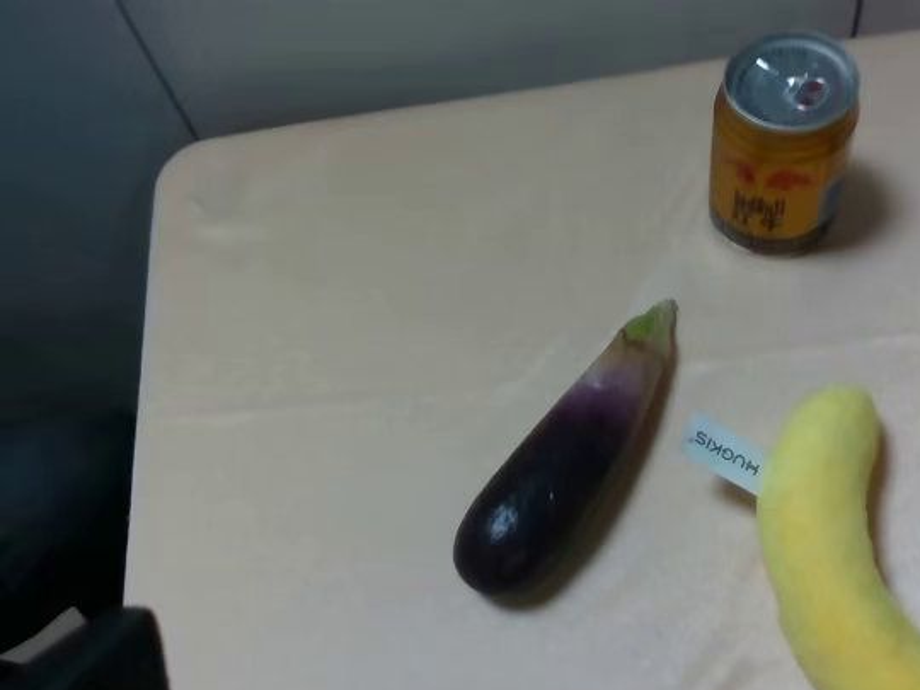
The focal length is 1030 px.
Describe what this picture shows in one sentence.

An eggplant, a gold Red Bull can and a yellow banana-shaped plush with a fabric tag lie on a pale beige surface, with part of a dark object at the lower left edge.

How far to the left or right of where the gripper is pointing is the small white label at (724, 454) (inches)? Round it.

right 3

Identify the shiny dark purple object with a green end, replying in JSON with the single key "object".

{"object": "eggplant"}

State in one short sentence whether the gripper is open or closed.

Too little of the gripper is visible to tell.

